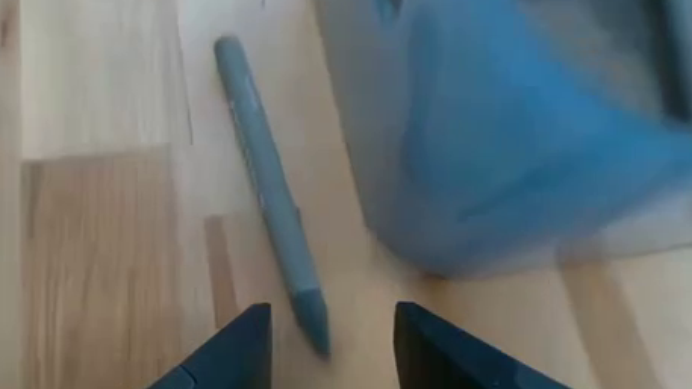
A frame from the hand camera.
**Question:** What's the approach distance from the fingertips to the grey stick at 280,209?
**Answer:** Approximately 2.7 centimeters.

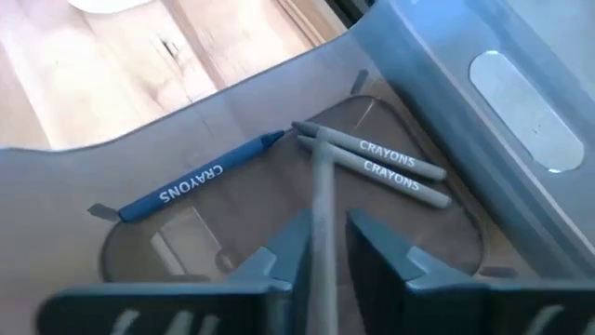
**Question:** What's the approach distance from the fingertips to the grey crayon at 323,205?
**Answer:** Approximately 4.3 centimeters.

